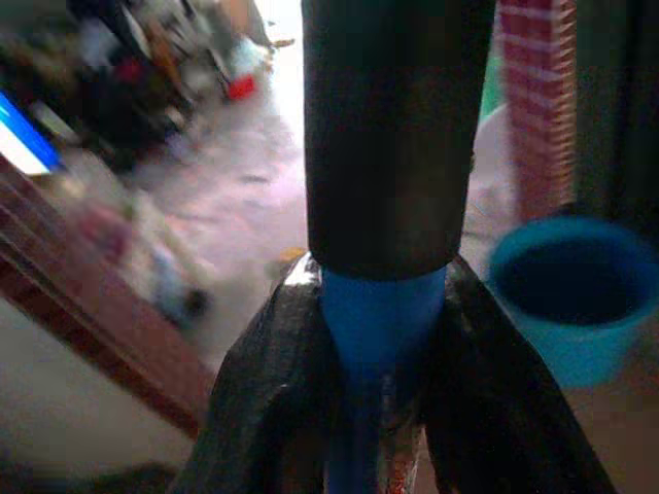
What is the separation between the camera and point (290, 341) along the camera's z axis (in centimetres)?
6.1

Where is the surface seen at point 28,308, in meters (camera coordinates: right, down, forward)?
(-0.452, 0.096, 0.622)

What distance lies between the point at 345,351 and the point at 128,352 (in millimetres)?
776

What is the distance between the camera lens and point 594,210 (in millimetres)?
878

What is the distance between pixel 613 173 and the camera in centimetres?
83.2

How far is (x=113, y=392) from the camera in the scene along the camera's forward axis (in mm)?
787

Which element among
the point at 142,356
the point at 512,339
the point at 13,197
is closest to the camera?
the point at 512,339

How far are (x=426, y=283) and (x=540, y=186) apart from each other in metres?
0.935

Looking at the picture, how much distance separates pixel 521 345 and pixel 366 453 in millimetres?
36

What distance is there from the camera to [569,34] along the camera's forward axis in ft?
2.103

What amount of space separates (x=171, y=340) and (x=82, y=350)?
218mm

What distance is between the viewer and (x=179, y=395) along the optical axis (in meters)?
0.830

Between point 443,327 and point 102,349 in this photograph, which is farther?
point 102,349

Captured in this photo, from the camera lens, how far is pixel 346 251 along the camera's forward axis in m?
0.060

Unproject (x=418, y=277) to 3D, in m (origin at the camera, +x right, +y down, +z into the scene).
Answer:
(0.013, 0.005, 0.060)

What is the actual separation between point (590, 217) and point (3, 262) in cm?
106.0

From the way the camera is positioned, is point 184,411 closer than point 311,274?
No

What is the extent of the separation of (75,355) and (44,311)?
0.119 metres

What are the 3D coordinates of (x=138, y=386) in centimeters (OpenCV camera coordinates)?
(-35.9, 26.8, 77.9)

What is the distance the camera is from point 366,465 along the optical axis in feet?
0.261

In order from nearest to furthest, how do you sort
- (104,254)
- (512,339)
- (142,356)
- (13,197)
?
1. (512,339)
2. (13,197)
3. (142,356)
4. (104,254)

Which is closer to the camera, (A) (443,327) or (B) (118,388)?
(A) (443,327)

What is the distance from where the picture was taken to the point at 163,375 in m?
0.804
